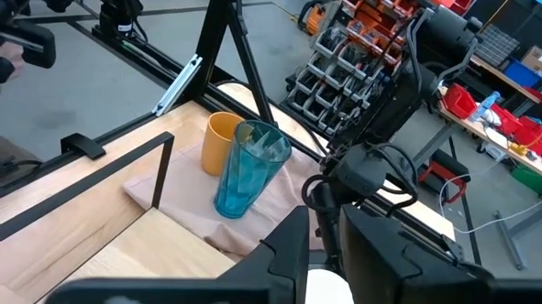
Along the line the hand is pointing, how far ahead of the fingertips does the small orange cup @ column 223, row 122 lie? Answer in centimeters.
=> 42.4 cm
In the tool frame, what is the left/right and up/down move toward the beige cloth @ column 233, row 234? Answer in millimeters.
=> 99 mm left / 186 mm down
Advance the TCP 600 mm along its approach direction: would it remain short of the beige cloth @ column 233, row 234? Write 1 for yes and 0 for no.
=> 0
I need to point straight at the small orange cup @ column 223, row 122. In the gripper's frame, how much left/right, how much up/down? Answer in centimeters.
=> 13.7 cm left / 5.5 cm down
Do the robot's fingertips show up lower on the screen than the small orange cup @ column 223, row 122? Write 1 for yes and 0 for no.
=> 1
